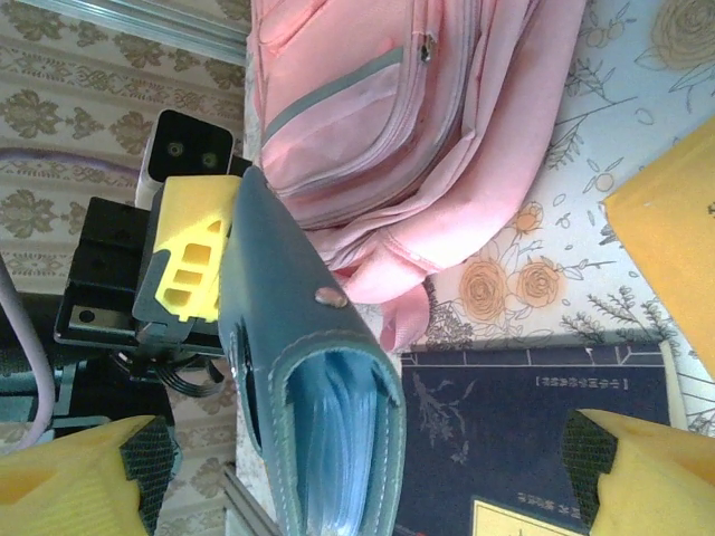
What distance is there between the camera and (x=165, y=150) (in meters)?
0.227

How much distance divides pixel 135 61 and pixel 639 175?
744mm

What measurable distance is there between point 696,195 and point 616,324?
70 mm

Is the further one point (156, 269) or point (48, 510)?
point (156, 269)

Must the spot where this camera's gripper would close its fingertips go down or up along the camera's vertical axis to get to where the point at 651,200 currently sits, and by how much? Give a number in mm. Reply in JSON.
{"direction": "up", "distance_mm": 65}

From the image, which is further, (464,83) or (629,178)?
(464,83)

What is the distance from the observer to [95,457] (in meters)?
0.072

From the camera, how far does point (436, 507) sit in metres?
0.271

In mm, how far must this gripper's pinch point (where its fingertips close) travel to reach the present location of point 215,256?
88

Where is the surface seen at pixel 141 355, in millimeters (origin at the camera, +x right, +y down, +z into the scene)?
(-110, 44, 217)

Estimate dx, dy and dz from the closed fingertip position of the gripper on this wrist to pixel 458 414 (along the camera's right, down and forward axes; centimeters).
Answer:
(6.1, 5.8, 18.4)

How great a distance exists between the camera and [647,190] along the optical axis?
0.189m

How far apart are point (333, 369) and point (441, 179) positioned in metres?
0.190

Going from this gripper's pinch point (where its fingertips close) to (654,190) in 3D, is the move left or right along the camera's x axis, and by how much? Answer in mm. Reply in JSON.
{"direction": "right", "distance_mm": 126}

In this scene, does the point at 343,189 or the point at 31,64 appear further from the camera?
the point at 31,64

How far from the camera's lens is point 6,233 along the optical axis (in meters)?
0.593

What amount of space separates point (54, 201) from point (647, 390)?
0.731 metres

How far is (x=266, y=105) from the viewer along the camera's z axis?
412 mm

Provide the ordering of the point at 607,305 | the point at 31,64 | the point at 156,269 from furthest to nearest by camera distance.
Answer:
the point at 31,64, the point at 607,305, the point at 156,269

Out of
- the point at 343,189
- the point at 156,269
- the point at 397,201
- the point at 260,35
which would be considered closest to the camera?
the point at 156,269

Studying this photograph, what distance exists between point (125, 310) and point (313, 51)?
0.810ft

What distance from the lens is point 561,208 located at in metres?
0.240

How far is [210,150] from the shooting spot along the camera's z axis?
24.0cm

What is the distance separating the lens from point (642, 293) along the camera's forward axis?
20.4 centimetres

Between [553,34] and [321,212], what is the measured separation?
0.646ft

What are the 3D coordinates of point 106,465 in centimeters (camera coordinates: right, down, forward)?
(-4.2, 3.3, 7.2)

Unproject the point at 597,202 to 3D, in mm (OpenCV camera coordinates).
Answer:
(122, -34, 224)
